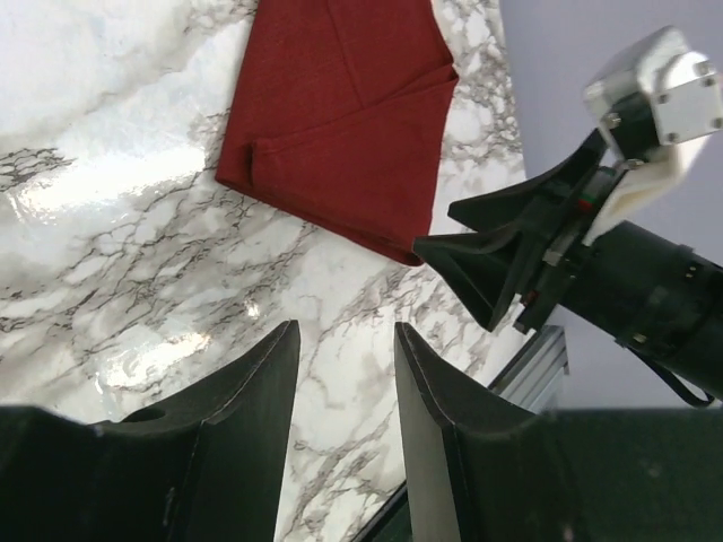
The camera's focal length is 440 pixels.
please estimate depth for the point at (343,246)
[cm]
About 39.5 cm
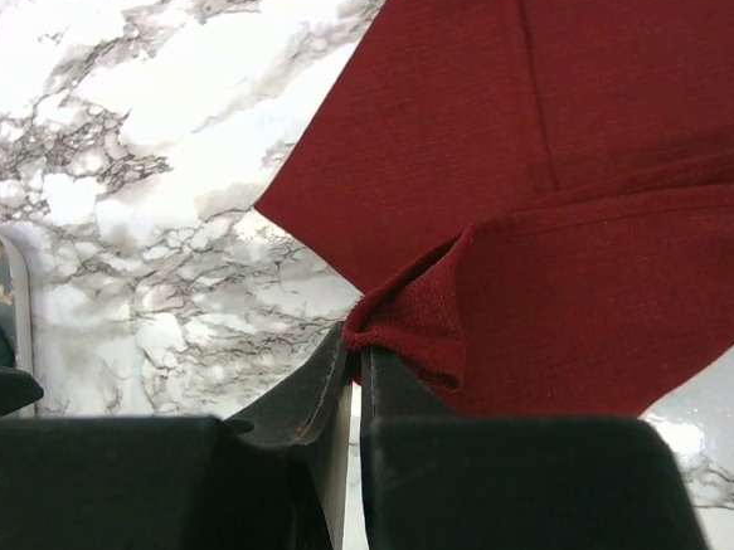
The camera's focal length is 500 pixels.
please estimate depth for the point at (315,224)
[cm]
About 29.4 cm
